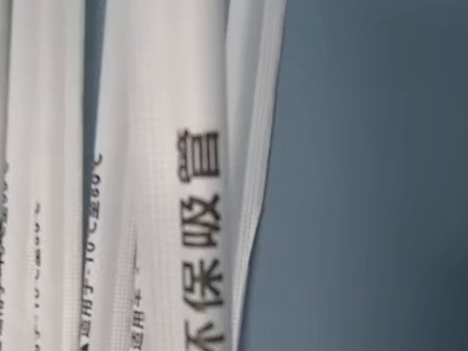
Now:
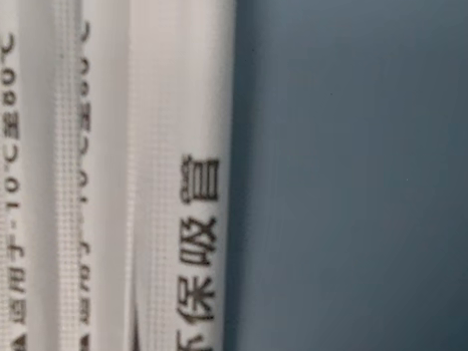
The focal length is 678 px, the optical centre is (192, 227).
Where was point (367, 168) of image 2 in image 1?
[372, 275]
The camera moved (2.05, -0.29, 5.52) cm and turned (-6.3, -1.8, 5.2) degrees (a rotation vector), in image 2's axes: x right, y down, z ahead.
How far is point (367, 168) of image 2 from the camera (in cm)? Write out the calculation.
In image 1: (372, 275)
Lens distortion: small
Without the rotation = (372, 275) rotated by (6.3, 1.8, -5.2) degrees = (395, 183)
Parallax in x = 395 − 367 = 28 px
Pixels from centre = 395 − 192 = 203 px
Depth = (focal length × move right − pixels from centre × move ahead) / parallax = (678 × 2.05 − 203 × 5.52) / 28 = (1389.9 − 1120.56) / 28 = 269.34 / 28 = 9.6 cm
